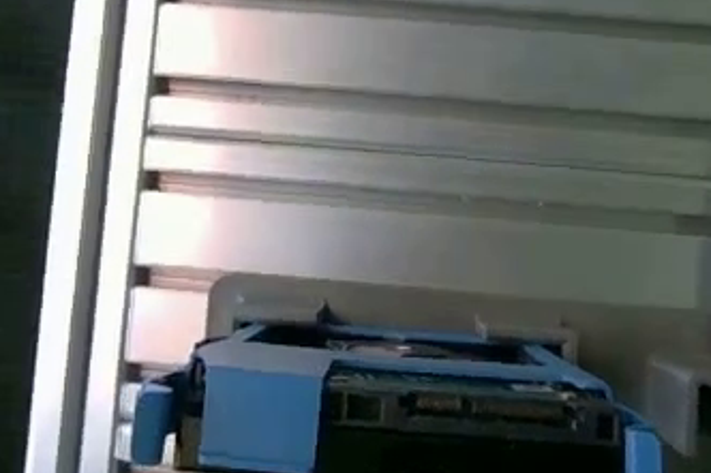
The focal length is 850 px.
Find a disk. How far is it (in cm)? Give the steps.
Pixel: (397, 397)
Opposite edges: (146, 390), (652, 429)
Size in pixels = √((652 − 146)² + (429 − 390)²) = 508 px
Physical size ≈ 11.0 cm
Depth = focal length × physical size ÷ size in pixels = 850 × 11.0 ÷ 508 = 18.4 cm
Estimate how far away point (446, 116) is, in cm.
35.1
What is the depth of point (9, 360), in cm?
114.9
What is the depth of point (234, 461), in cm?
18.4
